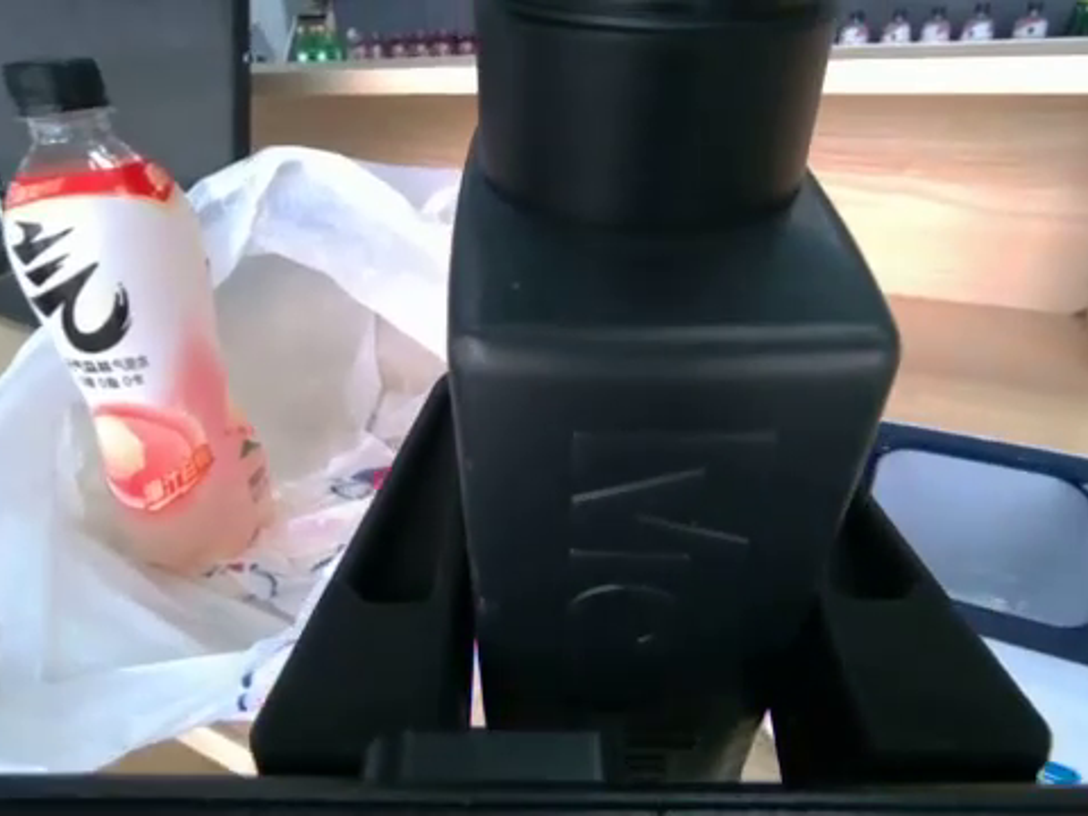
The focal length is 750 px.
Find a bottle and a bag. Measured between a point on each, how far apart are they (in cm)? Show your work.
Bottle: at (98, 223), depth: about 26.0 cm
Bag: at (89, 653), depth: about 26.5 cm
Offset across the image: about 15.3 cm
Depth offset = 26.5 - 26.0 = 0.5 cm
Distance = sqrt(offset across the image^2 + depth offset^2) = sqrt(15.3^2 + 0.5^2) = 15.3 cm
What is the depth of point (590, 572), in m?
0.07
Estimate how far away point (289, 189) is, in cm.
39.7
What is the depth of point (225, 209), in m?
0.41
